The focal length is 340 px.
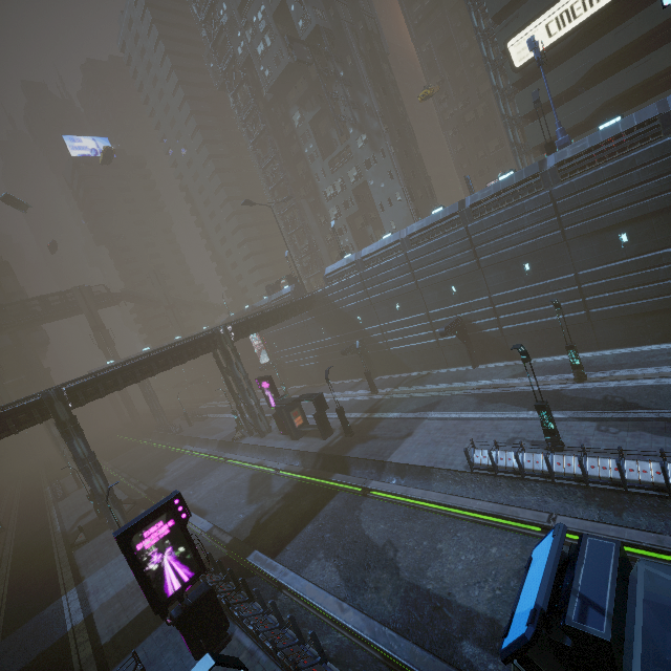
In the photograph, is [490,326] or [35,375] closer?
[490,326]

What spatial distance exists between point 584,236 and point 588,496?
17.2 meters

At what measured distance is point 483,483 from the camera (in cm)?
1641

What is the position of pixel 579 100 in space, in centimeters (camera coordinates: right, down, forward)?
(2075, -2004, 2856)

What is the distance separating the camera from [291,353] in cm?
4950

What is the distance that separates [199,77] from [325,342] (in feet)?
220

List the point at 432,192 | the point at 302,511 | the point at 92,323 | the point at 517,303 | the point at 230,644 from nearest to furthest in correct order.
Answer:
the point at 230,644, the point at 302,511, the point at 517,303, the point at 432,192, the point at 92,323

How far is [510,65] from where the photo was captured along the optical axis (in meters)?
30.4

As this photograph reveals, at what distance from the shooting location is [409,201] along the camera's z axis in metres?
45.6

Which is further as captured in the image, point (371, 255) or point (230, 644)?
point (371, 255)

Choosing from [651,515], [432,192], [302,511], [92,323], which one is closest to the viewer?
[651,515]

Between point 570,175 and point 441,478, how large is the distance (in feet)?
69.0

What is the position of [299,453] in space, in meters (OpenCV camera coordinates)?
(-2.99, 9.76, 27.77)

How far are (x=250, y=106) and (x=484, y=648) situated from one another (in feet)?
216

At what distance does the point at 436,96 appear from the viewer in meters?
60.2

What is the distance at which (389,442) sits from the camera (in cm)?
2306

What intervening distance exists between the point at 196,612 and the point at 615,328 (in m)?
28.7

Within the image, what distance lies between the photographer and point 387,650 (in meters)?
10.8

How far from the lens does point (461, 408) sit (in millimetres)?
23828

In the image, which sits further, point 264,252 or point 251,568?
point 264,252

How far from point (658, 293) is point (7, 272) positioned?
113726 mm

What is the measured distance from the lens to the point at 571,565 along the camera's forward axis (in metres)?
6.18

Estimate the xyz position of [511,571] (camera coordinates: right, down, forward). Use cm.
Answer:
(651, 877, 1245)
